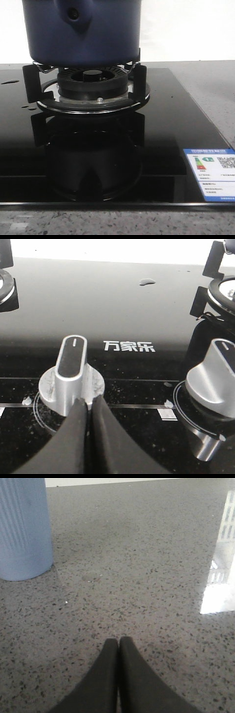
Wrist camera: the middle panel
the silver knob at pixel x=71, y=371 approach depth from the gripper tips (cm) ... 2
